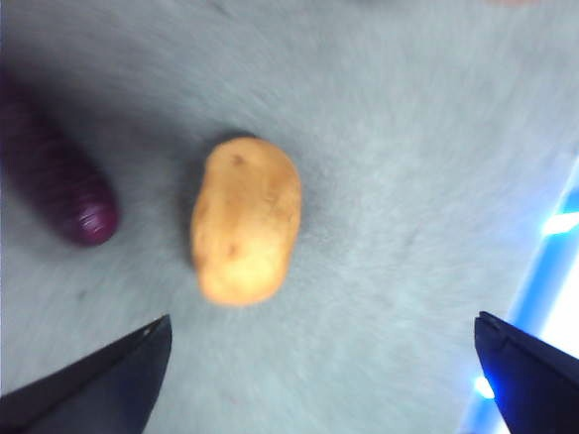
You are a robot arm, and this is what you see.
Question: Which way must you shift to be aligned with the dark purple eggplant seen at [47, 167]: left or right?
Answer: Confirmed: left.

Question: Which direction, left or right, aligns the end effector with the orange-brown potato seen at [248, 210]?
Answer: Left, that's it.

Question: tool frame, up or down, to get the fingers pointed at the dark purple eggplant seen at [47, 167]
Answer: Move the gripper up.

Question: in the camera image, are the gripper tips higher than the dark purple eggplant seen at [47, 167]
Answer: No.

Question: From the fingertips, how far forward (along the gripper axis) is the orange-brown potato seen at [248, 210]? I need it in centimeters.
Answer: Looks like 11cm.

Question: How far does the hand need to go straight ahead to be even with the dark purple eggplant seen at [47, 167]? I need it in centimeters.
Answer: Around 13cm to go.

